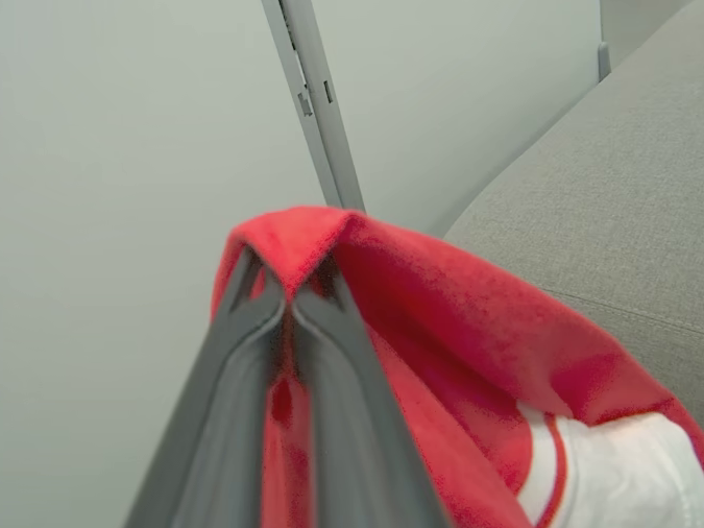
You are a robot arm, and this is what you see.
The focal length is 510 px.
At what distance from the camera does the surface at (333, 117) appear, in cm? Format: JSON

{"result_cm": 77.9}

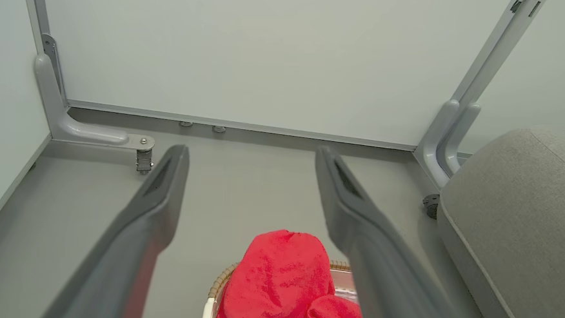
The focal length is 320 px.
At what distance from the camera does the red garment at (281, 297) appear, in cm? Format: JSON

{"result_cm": 40.7}

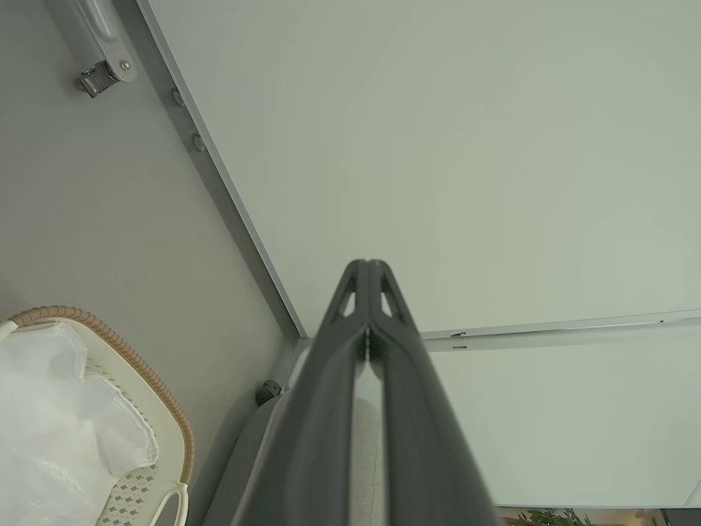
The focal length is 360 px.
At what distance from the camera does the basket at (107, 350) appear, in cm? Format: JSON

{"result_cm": 38.1}

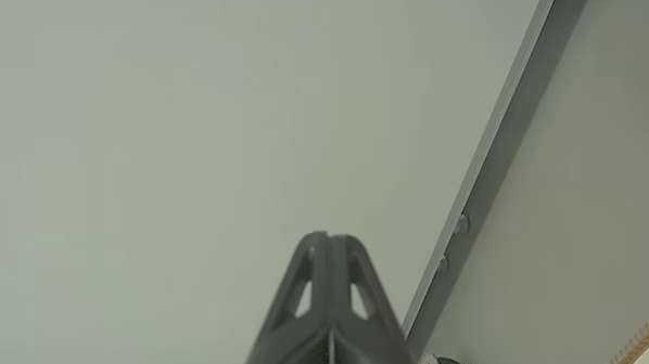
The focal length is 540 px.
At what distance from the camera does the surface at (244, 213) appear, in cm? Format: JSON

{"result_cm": 78.1}

